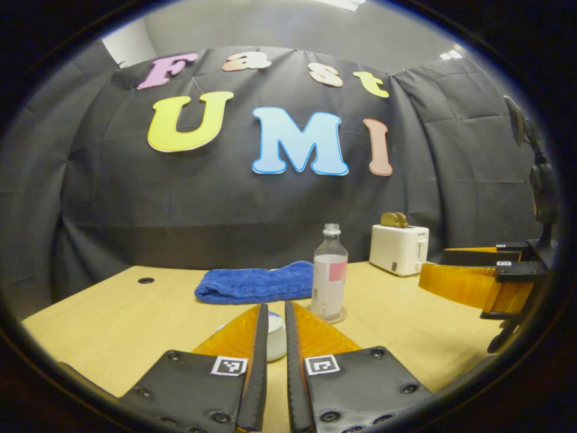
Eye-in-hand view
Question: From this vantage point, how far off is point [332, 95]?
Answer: Around 748 millimetres.

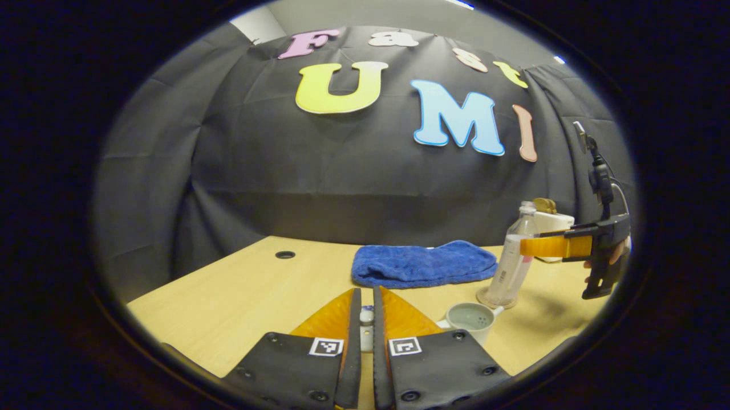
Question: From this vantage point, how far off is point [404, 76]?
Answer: Around 530 millimetres.

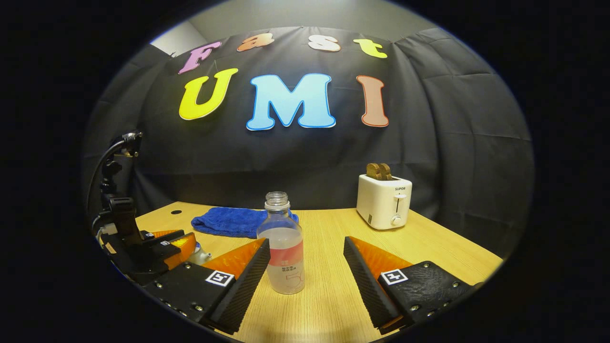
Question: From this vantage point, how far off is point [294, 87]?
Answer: Around 518 millimetres.

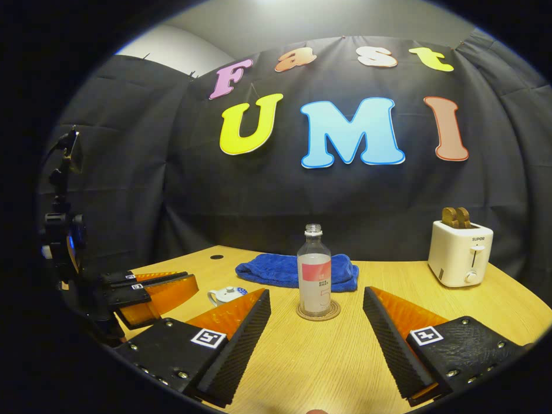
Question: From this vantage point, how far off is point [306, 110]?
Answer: Around 605 millimetres.

